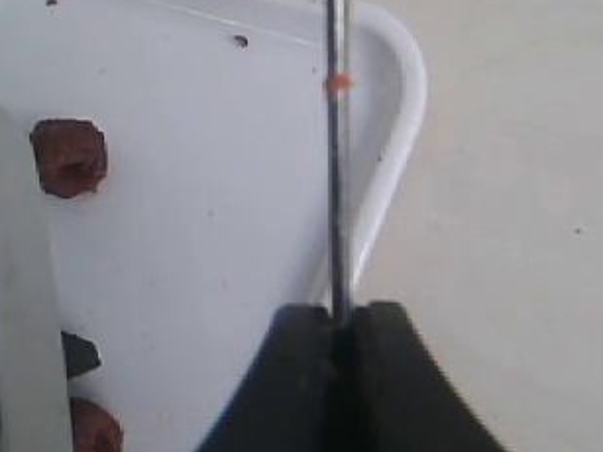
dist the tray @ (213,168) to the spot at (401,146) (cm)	5.9
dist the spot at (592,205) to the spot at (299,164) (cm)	8.1
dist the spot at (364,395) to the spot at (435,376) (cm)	0.8
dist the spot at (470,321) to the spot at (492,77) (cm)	6.5
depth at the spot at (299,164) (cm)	27.2
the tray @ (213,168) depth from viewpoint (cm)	28.4
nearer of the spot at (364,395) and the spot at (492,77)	spot at (364,395)
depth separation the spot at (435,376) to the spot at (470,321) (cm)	14.3
